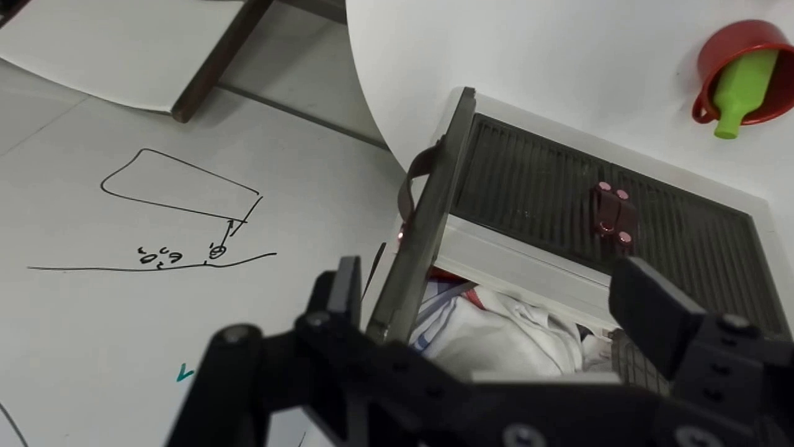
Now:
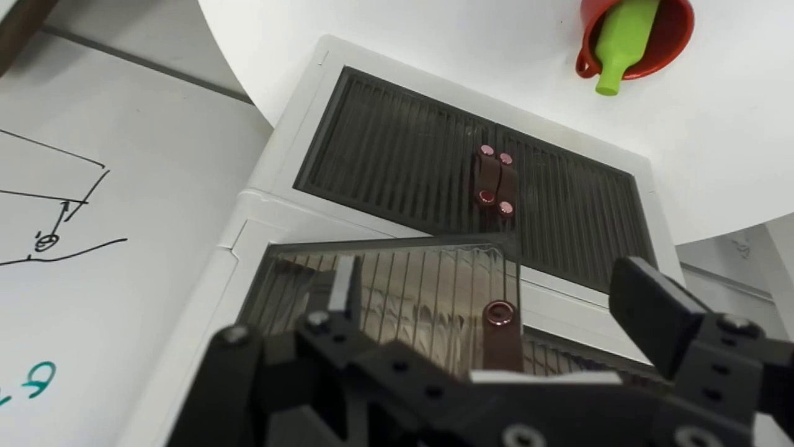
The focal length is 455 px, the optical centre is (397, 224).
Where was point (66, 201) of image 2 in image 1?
[230, 220]
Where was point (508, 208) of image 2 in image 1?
[627, 238]
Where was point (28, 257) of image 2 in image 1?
[205, 262]
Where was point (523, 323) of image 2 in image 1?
hidden
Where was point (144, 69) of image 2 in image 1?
[289, 114]
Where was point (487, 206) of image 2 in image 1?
[607, 234]
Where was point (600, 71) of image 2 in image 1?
[719, 117]
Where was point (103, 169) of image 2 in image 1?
[257, 195]
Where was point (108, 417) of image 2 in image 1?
hidden
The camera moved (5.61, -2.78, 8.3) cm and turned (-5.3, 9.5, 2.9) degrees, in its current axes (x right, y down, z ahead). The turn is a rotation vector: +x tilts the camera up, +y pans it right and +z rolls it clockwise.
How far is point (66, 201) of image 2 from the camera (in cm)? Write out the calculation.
Same point in image 1: (230, 220)
Lens distortion: small
Without the rotation = (230, 220) rotated by (5.3, -9.5, -2.9) degrees = (136, 187)
Shift in x = 136 - 66 = 70 px
Pixels from centre = 136 - 397 = -261 px
Depth = (focal length · move right - pixels from centre · move ahead) / shift = (455 · 5.61 - (-261) · 8.3) / 70 = (2552.55 - (-2166.3)) / 70 = 4718.85 / 70 = 67.4 cm
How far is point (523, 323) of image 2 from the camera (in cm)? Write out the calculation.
Same point in image 1: hidden, so can't triangulate
Estimated depth ≈ 39.0 cm
